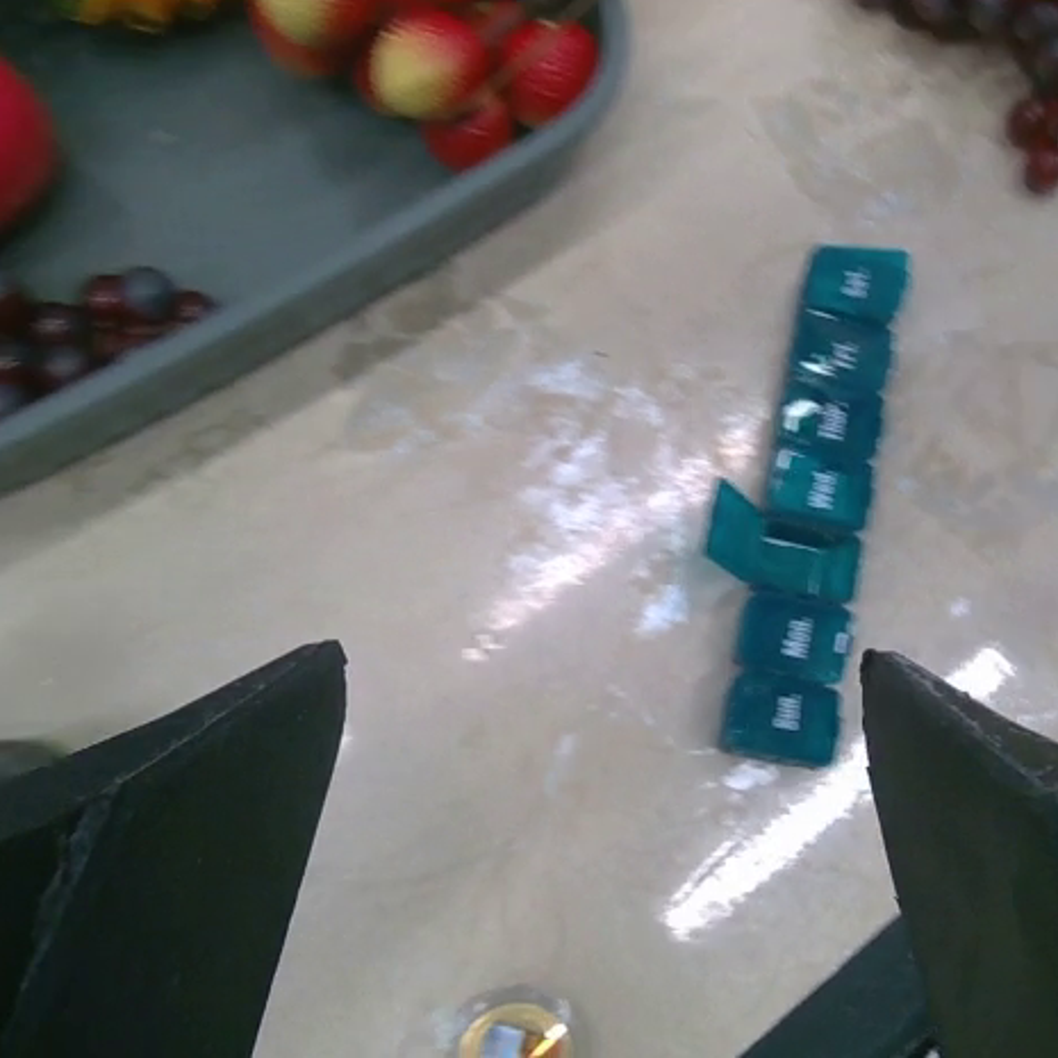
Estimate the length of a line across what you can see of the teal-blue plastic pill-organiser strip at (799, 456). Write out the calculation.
Physical size ≈ 20.1 cm
Edges: (754, 756), (832, 246)
Size in pixels = √((832 − 754)² + (756 − 246)²) = 516 px
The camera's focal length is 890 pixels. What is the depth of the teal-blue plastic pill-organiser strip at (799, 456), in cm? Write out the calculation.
Distance from the camera = focal length × physical size / size in pixels = 890 × 20.1 / 516 = 34.7 cm
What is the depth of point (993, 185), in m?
0.401
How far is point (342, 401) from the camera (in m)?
0.348
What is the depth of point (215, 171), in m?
0.363
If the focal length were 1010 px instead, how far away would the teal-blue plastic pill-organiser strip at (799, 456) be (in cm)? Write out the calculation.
Distance from the camera = focal length × physical size / size in pixels = 1010 × 20.1 / 516 = 39.3 cm
